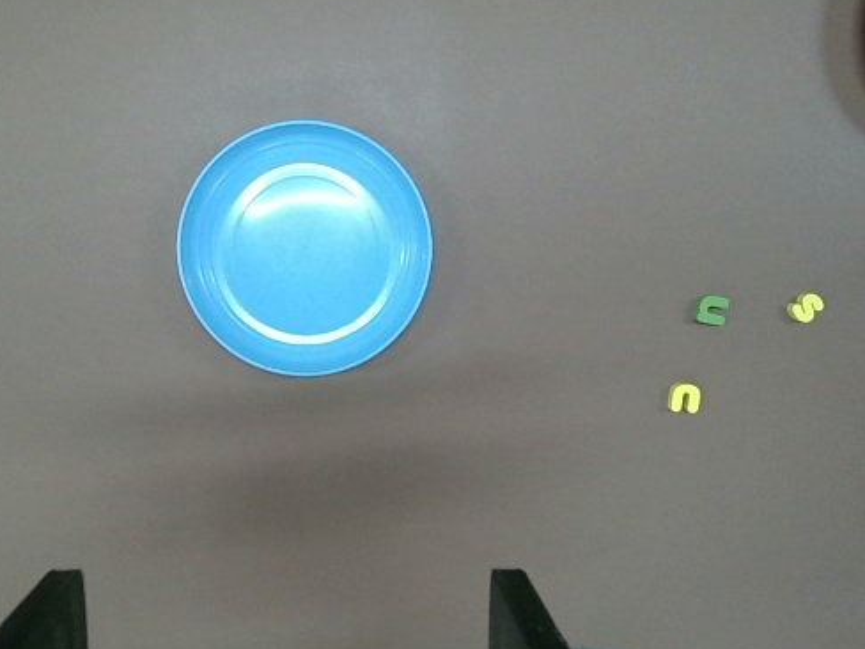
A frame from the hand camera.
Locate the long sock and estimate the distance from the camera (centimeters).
The camera can't see the long sock from here.
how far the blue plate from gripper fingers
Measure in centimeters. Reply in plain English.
It's 40 centimetres.
